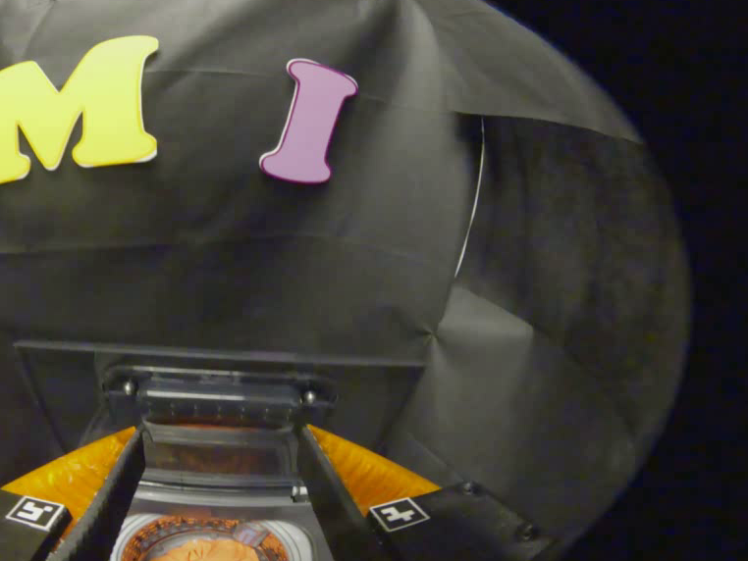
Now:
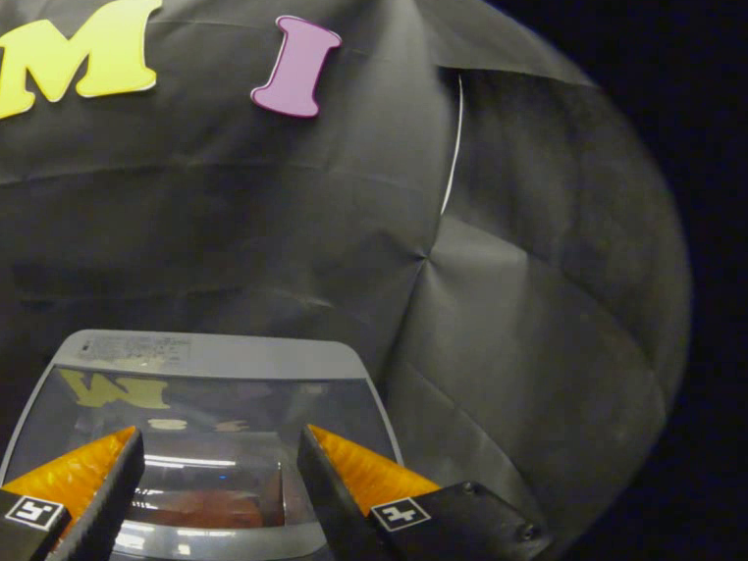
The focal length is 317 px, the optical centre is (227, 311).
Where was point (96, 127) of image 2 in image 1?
[97, 199]
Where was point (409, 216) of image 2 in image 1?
[419, 290]
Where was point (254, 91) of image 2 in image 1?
[263, 158]
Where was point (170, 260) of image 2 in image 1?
[179, 332]
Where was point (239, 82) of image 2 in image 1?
[246, 146]
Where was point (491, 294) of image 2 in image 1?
[493, 372]
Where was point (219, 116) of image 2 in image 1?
[226, 187]
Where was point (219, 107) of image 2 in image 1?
[226, 177]
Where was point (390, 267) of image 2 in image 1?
[396, 341]
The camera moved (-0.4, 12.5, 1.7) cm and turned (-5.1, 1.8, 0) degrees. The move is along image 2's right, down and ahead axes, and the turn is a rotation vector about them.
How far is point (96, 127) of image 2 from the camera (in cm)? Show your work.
In image 1: (97, 199)
Lens distortion: too large to triangulate
Depth by eye ≈ 45.3 cm
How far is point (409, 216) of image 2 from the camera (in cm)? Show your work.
In image 1: (419, 290)
Lens distortion: too large to triangulate
Depth by eye ≈ 52.7 cm
